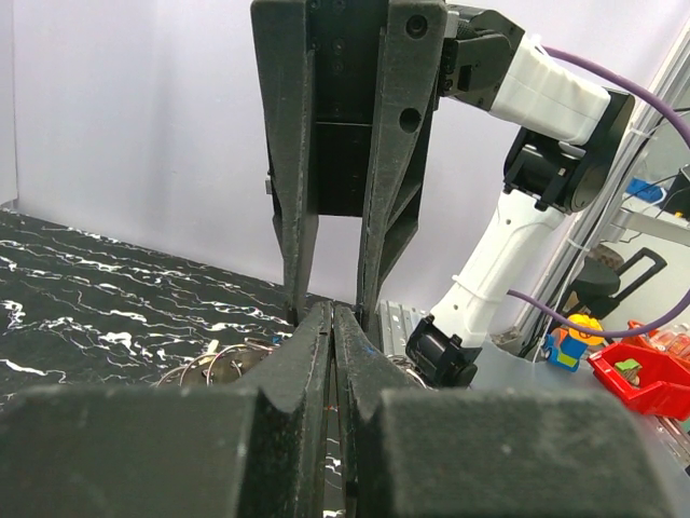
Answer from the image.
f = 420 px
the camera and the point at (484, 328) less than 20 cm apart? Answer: nope
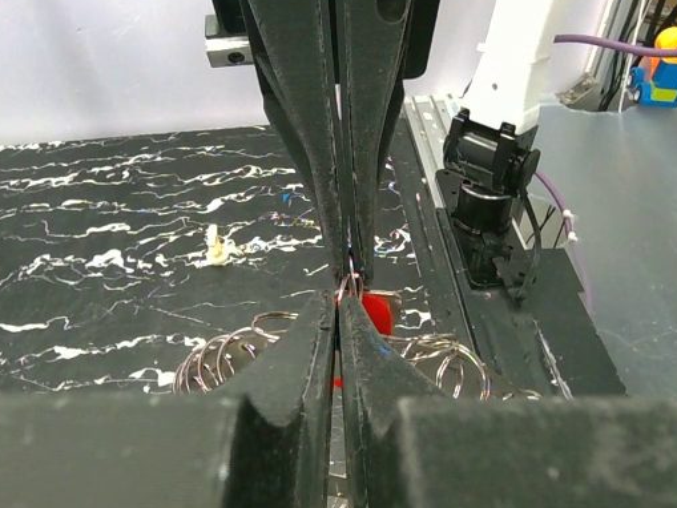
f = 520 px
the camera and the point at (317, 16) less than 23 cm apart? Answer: yep
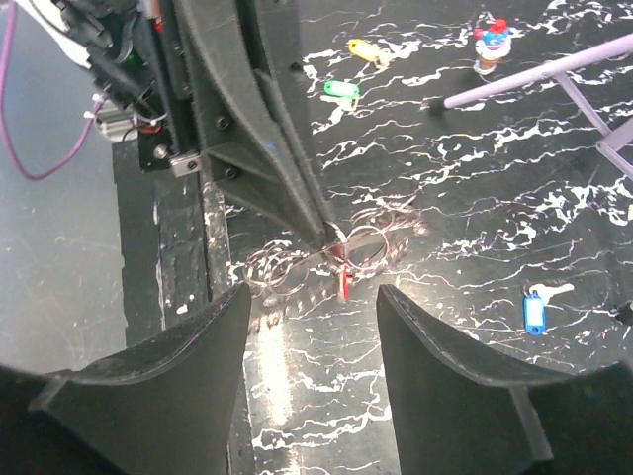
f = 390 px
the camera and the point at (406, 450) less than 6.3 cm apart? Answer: nope
